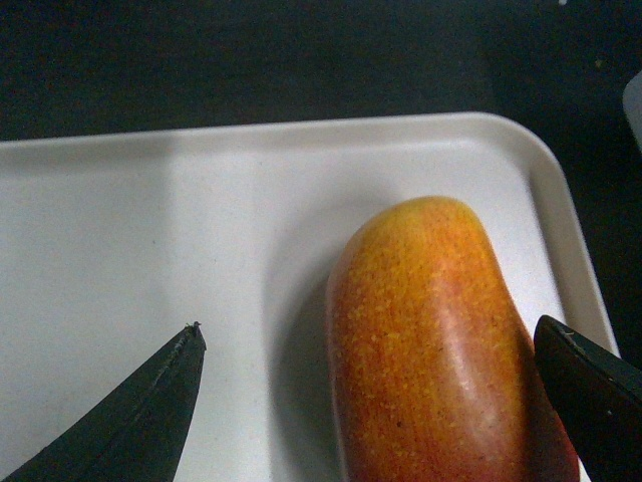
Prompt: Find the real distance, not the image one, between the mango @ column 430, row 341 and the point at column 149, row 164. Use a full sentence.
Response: The point at column 149, row 164 lies at a distance from the mango @ column 430, row 341 of about 13.4 centimeters.

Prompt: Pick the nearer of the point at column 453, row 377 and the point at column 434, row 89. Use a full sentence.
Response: The nearer to the camera, of the point at column 453, row 377 and the point at column 434, row 89, is the point at column 453, row 377.

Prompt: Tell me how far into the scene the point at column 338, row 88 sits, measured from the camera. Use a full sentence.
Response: From where the picture was taken, the point at column 338, row 88 is about 18.3 centimeters away.

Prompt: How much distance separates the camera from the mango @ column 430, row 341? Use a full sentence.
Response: Looking through the camera, the mango @ column 430, row 341 is about 9.2 centimeters away.

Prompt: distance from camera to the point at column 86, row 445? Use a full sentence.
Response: Looking through the camera, the point at column 86, row 445 is about 6.4 centimeters away.

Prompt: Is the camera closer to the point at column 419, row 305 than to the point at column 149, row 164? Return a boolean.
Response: True

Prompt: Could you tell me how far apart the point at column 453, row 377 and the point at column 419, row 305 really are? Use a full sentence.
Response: The distance separating the point at column 453, row 377 and the point at column 419, row 305 is roughly 1.7 centimeters.

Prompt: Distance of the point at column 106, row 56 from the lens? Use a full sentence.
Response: From the lens, the point at column 106, row 56 is about 18.4 centimeters away.

